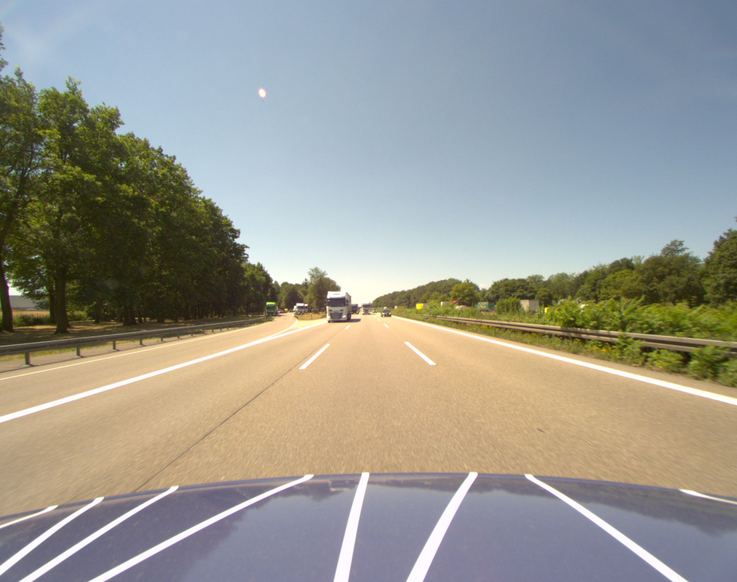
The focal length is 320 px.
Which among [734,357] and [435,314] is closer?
[734,357]

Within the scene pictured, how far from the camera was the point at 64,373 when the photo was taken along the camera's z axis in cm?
957

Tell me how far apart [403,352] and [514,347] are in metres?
4.31

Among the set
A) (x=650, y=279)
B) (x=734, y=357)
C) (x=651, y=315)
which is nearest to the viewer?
(x=734, y=357)

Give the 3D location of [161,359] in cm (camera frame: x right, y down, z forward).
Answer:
(-789, 263, 1186)

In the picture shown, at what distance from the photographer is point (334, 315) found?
39.4 meters

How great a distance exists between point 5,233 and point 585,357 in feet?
148

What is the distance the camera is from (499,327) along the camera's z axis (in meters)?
16.6

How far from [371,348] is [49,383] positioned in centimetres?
984

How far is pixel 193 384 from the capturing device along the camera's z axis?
24.3ft

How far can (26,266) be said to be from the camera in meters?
44.2

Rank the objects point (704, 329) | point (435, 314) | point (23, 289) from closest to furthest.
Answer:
point (704, 329) → point (435, 314) → point (23, 289)

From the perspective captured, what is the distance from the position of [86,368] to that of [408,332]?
1538cm

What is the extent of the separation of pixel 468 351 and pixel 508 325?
536cm

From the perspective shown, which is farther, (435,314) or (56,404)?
(435,314)

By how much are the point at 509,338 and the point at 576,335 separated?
12.7ft

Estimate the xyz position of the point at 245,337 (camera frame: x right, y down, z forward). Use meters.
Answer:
(-8.33, 3.18, 21.30)

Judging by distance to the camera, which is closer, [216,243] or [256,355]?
[256,355]

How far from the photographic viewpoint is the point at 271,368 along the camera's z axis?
358 inches

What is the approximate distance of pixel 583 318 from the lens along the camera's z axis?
10365mm

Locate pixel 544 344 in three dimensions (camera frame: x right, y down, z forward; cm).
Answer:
(662, 204, 1193)

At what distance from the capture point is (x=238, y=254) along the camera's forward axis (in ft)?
192

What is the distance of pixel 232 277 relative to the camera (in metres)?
56.9
